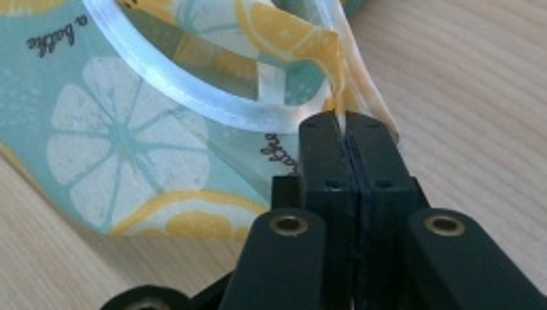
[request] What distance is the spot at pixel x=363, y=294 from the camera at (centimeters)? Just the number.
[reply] 8.2
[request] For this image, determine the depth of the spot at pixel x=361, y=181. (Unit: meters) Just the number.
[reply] 0.083
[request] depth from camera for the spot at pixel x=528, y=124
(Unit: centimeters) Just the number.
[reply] 14.1
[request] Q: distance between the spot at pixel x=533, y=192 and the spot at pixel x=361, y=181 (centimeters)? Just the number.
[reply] 7.9
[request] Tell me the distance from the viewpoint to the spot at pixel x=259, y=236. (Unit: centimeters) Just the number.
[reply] 7.1
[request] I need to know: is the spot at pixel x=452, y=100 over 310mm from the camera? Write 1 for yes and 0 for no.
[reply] 0
